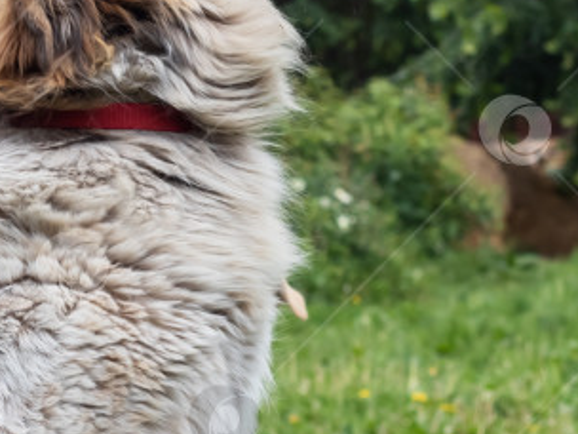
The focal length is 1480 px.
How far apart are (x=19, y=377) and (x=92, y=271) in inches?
9.6

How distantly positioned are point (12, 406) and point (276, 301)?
0.65 metres

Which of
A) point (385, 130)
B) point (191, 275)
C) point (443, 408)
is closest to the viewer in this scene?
point (191, 275)

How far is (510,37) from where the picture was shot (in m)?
14.2

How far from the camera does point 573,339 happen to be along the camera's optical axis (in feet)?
29.1

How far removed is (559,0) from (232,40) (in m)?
10.9

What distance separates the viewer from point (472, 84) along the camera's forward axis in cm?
1462

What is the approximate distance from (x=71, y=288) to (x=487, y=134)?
30.2 ft

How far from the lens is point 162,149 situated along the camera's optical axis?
2.82m

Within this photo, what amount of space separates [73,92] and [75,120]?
0.05 meters

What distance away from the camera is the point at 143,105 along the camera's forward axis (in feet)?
9.39

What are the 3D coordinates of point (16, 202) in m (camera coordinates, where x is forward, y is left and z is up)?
(2.61, 0.49, 0.02)

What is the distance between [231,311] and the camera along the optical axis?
268 centimetres

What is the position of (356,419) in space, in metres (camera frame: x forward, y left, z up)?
(7.39, -0.33, -1.00)

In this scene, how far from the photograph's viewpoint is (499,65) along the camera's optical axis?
47.6ft

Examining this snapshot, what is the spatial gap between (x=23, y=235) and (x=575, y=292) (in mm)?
8023

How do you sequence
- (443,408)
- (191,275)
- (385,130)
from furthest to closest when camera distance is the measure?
1. (385,130)
2. (443,408)
3. (191,275)

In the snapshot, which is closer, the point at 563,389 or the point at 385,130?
the point at 563,389

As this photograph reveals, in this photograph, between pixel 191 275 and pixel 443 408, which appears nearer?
pixel 191 275

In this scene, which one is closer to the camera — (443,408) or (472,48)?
(443,408)

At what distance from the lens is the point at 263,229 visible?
113 inches

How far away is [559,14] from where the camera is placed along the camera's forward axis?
44.7 ft

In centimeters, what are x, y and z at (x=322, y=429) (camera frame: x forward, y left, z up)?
(727, -16, -103)
